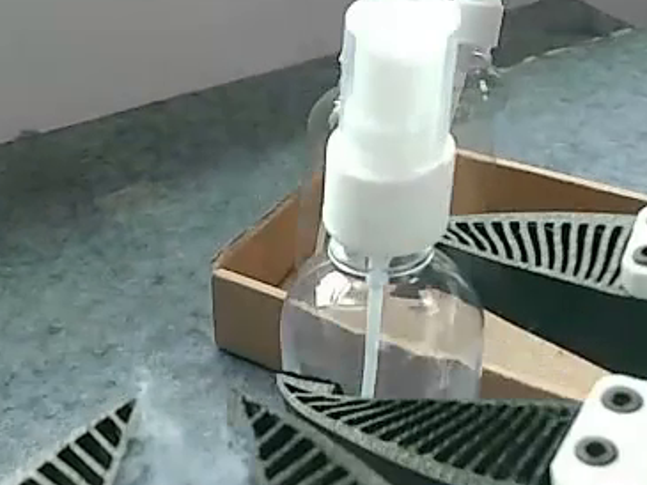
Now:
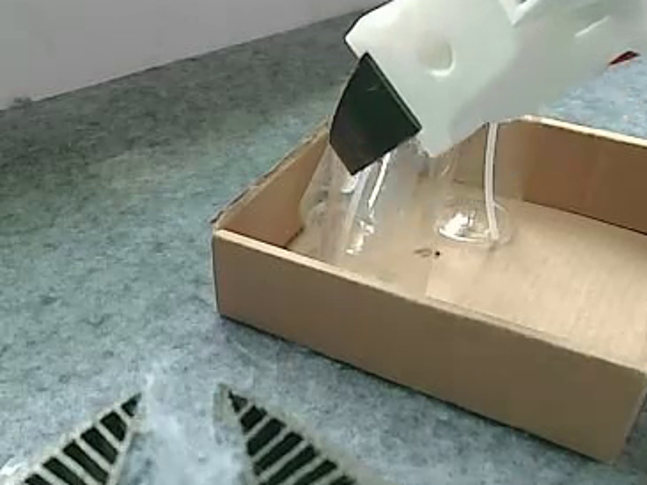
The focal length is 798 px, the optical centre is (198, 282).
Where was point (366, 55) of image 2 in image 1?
moved
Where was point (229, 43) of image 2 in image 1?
[229, 79]
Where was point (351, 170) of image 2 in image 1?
moved
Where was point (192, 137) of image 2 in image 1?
[193, 172]
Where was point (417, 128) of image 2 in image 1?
moved
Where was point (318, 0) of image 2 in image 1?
[314, 40]
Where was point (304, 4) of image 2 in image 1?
[301, 43]
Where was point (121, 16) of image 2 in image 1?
[126, 54]
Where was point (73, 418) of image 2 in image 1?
hidden
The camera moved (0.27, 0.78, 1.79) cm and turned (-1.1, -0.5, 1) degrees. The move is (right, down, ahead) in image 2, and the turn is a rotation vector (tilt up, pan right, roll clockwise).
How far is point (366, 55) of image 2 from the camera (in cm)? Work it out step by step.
In image 1: it moved, so can't triangulate
Depth ~ 20.0 cm
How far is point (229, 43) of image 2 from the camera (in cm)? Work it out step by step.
In image 1: (229, 79)
Lens distortion: small
Without the rotation = (229, 79) rotated by (1.1, 0.5, -1) degrees = (232, 62)
Parallax in y = 62 - 43 = 19 px
Pixels from centre = 62 - 282 = -220 px
Depth = (focal length * move down - pixels from centre * move ahead) / parallax = (798 * 0.78 - (-220) * 1.79) / 19 = (622.44 - (-393.8)) / 19 = 1016.24 / 19 = 53.5 cm
